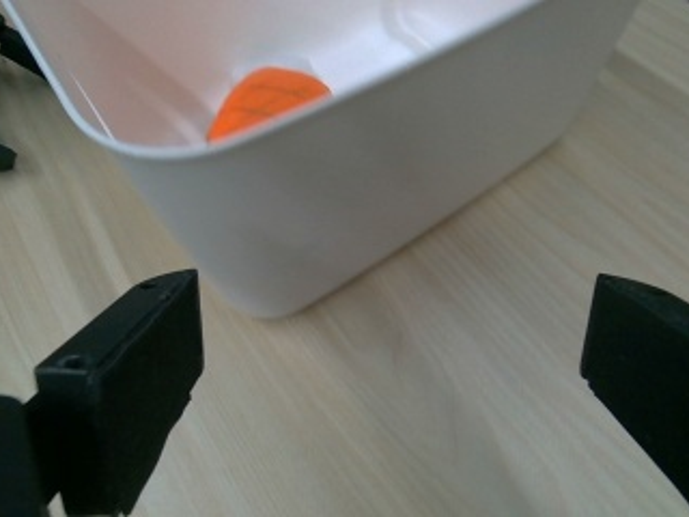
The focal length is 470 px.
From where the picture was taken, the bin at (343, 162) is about 15.1 cm away.
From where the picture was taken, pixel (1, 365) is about 24.9 cm away.
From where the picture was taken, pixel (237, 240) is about 16.4 cm away.
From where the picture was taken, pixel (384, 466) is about 22.0 cm away.
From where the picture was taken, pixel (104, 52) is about 25.1 cm away.
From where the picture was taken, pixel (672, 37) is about 34.3 cm away.
